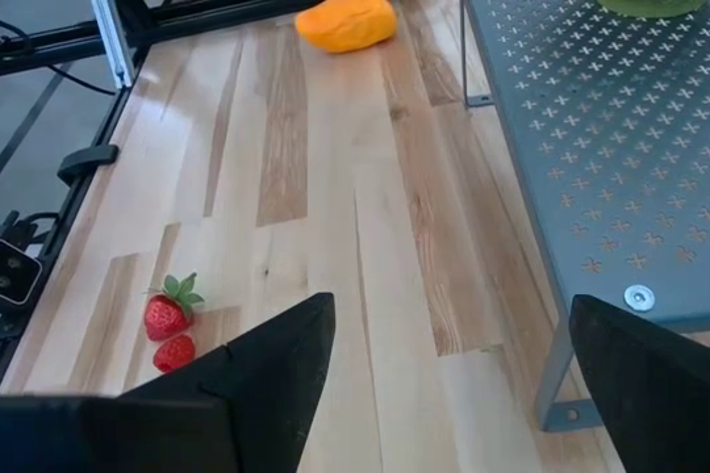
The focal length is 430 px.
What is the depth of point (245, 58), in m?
0.556
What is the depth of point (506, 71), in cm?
23.1
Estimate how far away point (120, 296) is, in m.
0.346
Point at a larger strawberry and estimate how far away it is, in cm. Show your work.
Location: (168, 309)
Edges: (152, 339), (195, 274)
Span in pixels = sqrt((195 - 152)^2 + (339 - 274)^2) = 78 px
Actual span ≈ 5.5 cm
Depth = focal length * actual span / span in pixels = 430 * 5.5 / 78 = 30.3 cm
